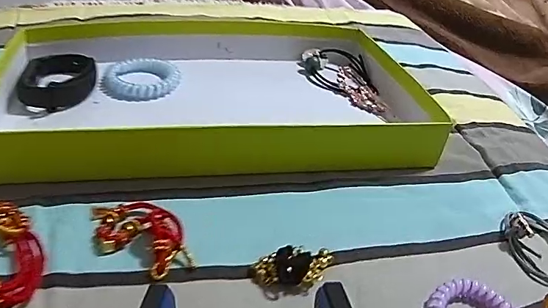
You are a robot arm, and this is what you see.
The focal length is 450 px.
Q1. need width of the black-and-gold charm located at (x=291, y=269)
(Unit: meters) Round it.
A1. 0.02

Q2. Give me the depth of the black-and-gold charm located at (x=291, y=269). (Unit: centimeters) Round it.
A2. 19

